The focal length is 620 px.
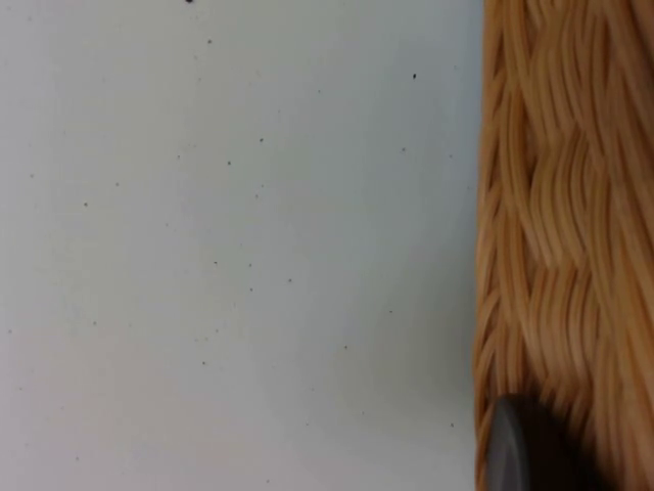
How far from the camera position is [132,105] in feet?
0.638

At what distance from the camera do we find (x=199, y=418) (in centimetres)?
19.7

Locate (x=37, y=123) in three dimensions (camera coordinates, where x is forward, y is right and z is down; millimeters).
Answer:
(181, -84, -38)

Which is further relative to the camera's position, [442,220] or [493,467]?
[442,220]

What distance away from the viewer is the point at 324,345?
21.9 centimetres

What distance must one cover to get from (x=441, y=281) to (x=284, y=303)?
0.064 metres

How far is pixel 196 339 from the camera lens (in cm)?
19.8

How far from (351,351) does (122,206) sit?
0.092m

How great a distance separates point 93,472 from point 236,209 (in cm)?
9.0

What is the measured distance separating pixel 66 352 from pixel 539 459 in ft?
0.453

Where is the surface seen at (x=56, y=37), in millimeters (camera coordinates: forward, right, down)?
(186, -80, -64)

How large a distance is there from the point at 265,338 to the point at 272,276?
0.021m

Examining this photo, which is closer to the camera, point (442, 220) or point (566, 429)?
point (566, 429)

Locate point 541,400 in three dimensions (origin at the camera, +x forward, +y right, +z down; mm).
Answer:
(111, 37, 25)

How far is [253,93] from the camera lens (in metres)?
0.212

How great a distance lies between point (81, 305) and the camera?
18.2 cm

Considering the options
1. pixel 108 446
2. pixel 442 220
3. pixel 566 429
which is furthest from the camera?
pixel 442 220

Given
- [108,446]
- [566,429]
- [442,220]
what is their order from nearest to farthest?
[566,429] < [108,446] < [442,220]

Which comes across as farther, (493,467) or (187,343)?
(187,343)

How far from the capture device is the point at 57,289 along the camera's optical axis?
180 millimetres

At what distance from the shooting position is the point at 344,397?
222mm

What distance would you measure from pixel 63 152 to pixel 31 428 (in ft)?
0.256

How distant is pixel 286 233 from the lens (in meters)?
0.215
